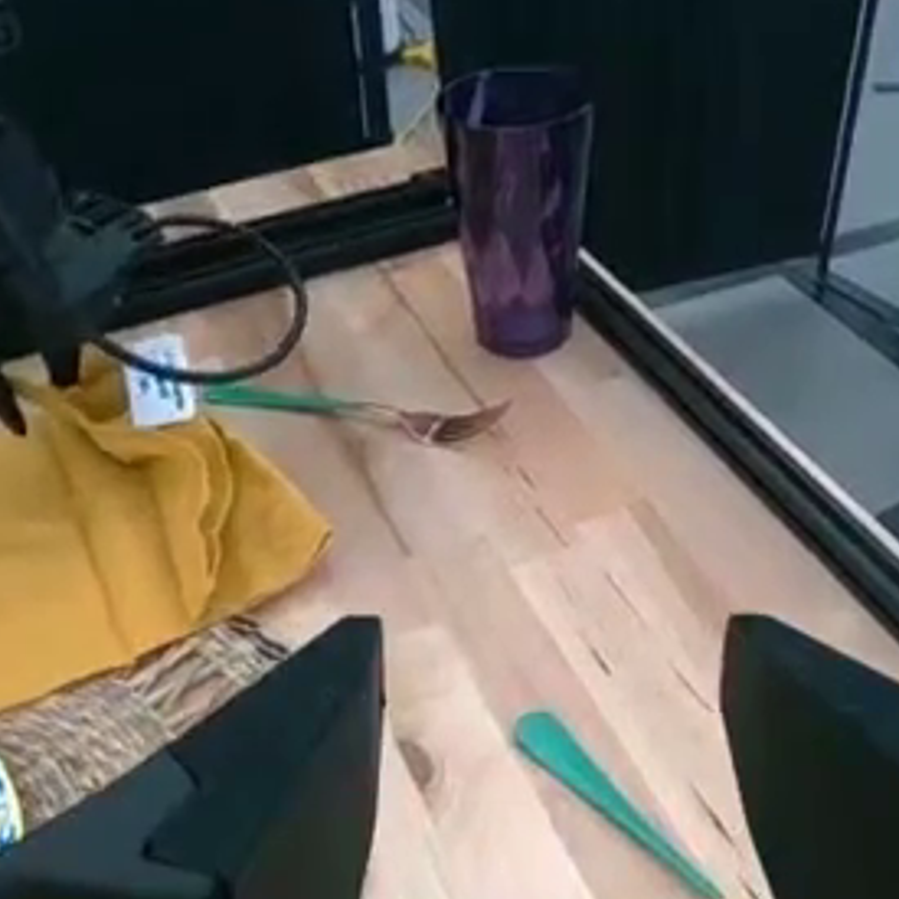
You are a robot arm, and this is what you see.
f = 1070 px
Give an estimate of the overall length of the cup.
6.9 inches
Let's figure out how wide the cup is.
2.9 inches
